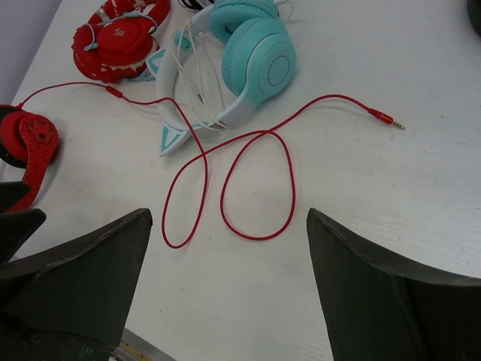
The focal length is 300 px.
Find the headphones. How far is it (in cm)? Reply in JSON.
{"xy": [113, 45], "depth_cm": 42.9}
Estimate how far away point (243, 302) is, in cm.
30.3
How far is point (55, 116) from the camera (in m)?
0.54
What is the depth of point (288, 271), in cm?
29.3
